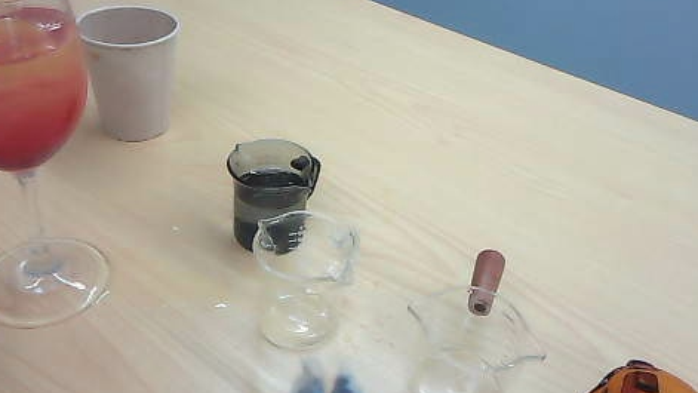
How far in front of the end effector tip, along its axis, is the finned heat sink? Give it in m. I don't see the finned heat sink anywhere in the frame.
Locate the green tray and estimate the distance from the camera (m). There isn't a green tray in this view.
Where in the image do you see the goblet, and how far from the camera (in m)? (0,94), 0.318 m
